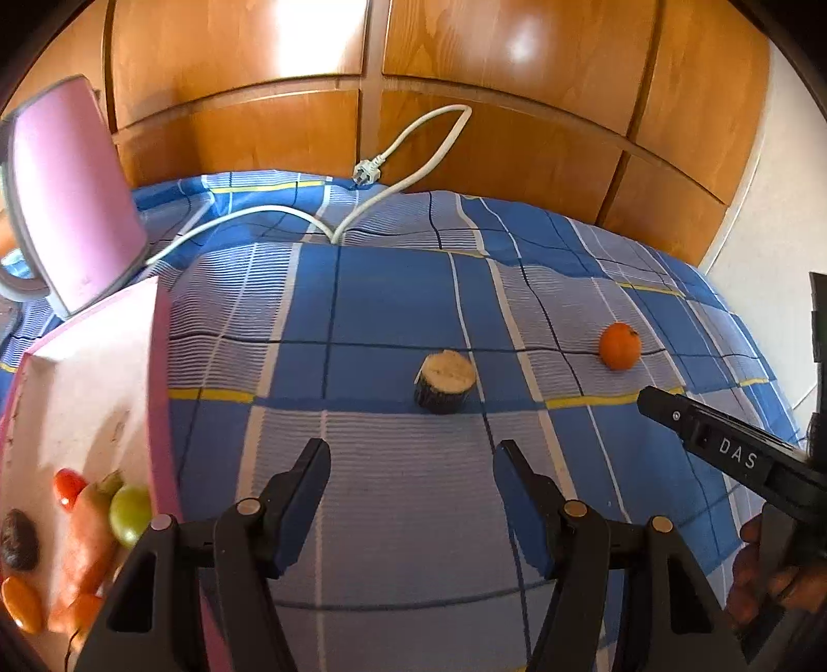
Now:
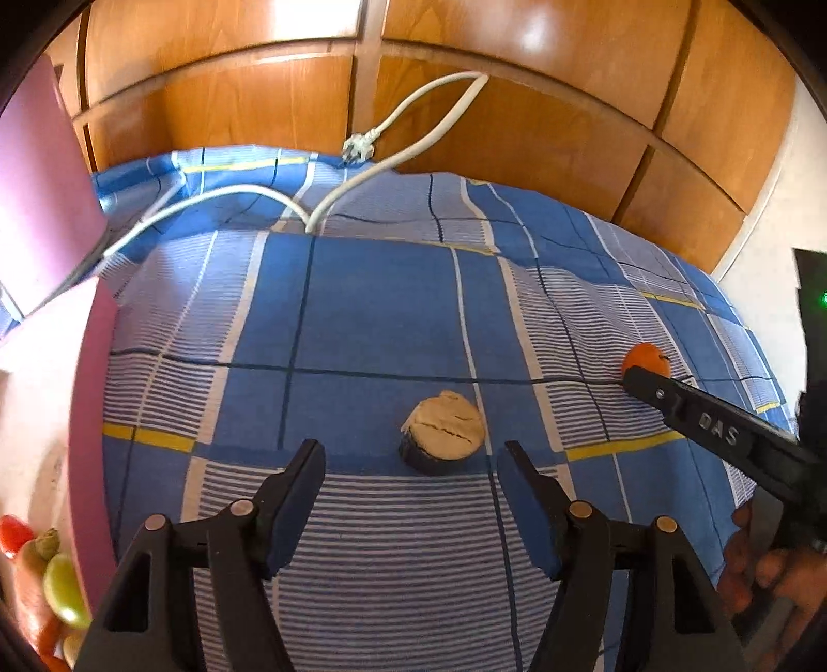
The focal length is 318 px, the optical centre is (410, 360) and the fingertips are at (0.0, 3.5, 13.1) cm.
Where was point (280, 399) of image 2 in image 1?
[322, 364]
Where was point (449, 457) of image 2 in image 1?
[450, 391]
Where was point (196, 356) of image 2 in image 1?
[250, 336]
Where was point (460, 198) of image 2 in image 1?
[456, 212]
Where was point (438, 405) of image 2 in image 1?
[441, 357]
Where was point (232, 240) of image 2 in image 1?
[270, 249]
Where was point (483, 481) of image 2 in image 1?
[478, 419]
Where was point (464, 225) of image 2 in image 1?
[459, 234]
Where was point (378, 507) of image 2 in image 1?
[397, 437]
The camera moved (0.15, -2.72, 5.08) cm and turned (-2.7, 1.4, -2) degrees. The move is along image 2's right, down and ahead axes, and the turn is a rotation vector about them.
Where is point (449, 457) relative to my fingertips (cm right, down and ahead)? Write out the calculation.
In image 1: (450, 391)
Lens distortion: small
Corrected for the turn = (450, 391) rotated by (2.7, -1.4, 2) degrees = (441, 377)
Shift in y = 377 - 457 = -80 px
Pixels from centre = 377 - 360 = 17 px
Depth = (focal length · move down - pixels from centre · move ahead) / shift = (318 · (-2.72) - 17 · 5.08) / (-80) = (-864.96 - 86.36) / (-80) = -951.32 / (-80) = 11.9 cm
Right of the camera ≈ 1.5 cm
Down from the camera ≈ 3.8 cm
Offset = (right, down, depth) - fingertips = (1.5, 3.8, 11.9) - (0.0, 3.5, 13.1) = (1.5, 0.3, -1.2) cm
Would closing now pinch that exact spot? yes
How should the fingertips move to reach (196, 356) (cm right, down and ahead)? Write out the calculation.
In image 1: (250, 336)
Lens distortion: too large to triangulate
Estimated depth ≈ 14.2 cm
Right of the camera ≈ -11.4 cm
Down from the camera ≈ -0.2 cm
Offset = (right, down, depth) - fingertips = (-11.4, -0.2, 14.2) - (0.0, 3.5, 13.1) = (-11.4, -3.7, 1.1) cm
Would closing now pinch that exact spot? no
